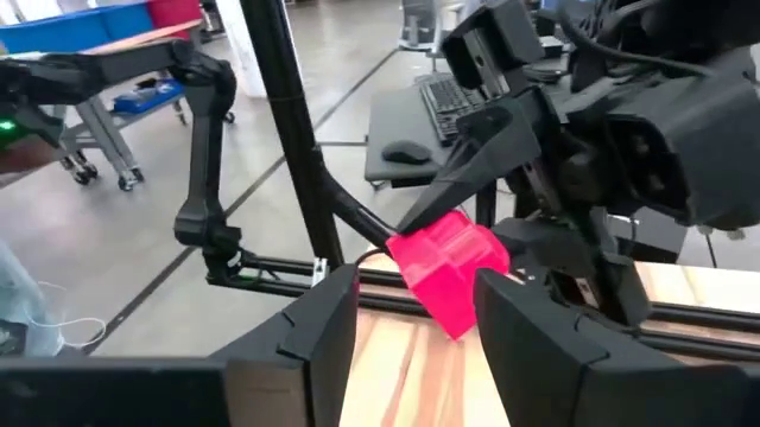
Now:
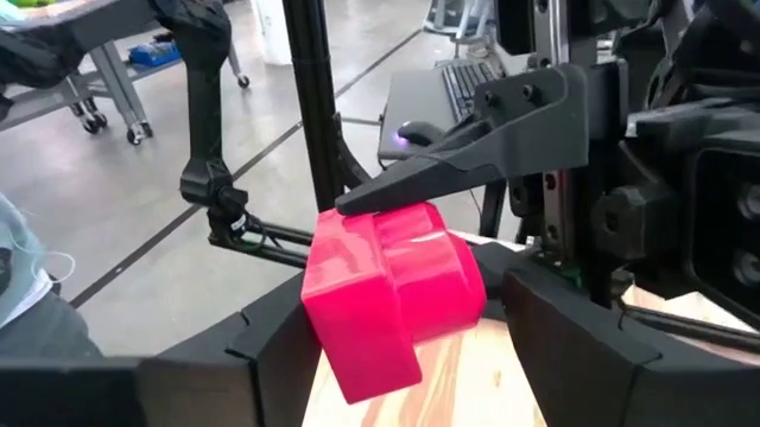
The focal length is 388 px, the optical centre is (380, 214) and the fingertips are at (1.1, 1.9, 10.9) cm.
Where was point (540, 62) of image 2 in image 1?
[491, 95]
